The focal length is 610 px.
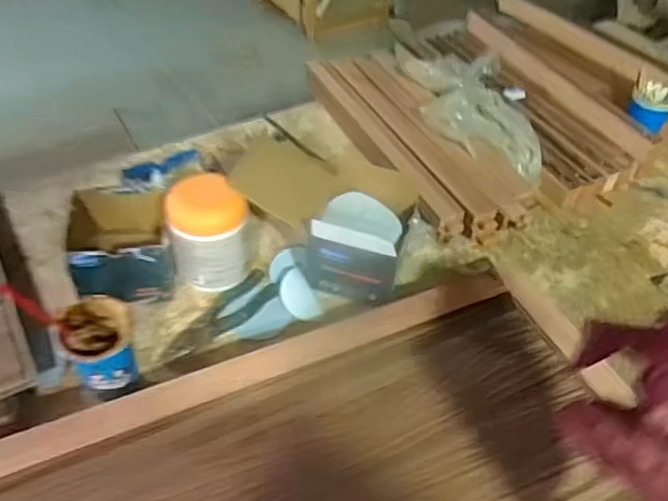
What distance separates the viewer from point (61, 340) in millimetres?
699

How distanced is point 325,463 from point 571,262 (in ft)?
1.797

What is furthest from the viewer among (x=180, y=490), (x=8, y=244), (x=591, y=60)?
(x=591, y=60)

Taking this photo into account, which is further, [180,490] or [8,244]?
[8,244]

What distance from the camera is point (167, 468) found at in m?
0.681

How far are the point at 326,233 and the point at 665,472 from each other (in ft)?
1.663

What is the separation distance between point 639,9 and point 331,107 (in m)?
1.702

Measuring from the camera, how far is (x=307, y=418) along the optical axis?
72.9 centimetres

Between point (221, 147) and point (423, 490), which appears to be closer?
point (423, 490)

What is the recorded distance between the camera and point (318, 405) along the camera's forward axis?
0.741 metres

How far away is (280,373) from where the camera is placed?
2.580 feet

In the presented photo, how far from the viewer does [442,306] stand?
0.871 meters

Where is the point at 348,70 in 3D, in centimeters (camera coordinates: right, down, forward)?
(3.0, -38.3, 129.8)

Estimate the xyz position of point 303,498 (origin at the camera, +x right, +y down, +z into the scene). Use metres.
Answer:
(-0.033, 0.269, 0.664)

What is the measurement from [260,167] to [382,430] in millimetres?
429

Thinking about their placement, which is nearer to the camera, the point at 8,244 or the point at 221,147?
the point at 8,244

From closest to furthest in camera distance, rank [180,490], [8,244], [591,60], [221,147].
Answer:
[180,490], [8,244], [221,147], [591,60]

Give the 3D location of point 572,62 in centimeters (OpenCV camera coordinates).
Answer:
(55.8, -43.9, 141.2)

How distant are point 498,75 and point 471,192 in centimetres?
43.3

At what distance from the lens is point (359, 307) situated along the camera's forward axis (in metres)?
0.887

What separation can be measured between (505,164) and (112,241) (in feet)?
2.173

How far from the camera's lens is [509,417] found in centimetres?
75.4

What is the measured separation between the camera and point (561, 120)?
1225 mm
